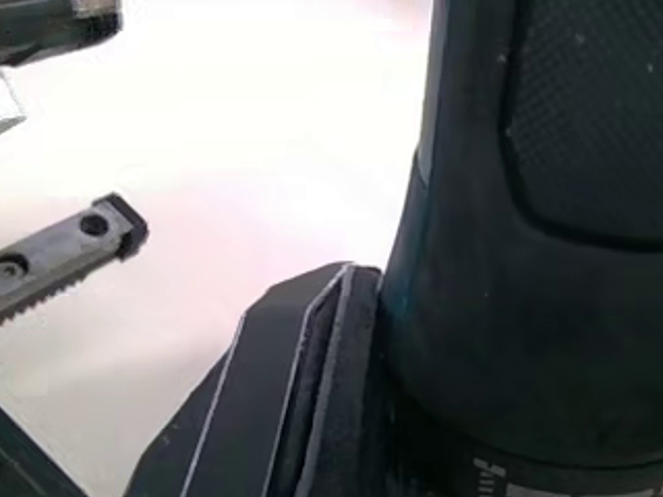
Along the viewing direction, how far away is the electric screwdriver seen at <655, 77>? Say it as you would aloud.

Six centimetres

Work out how far the spot at pixel <512, 150> is from the camera's viewpoint. Say it as you would aloud.

Six centimetres

Would you say the spot at pixel <489, 384> lies more than 4 centimetres from where the camera is?

Yep

In this image, is the spot at pixel <419, 444> over 14 centimetres away from the camera?

Nope

What's the as-the-crow-flies distance from the spot at pixel <419, 444> to the electric screwdriver seen at <655, 77>? Say it as you would aloud.

Four centimetres

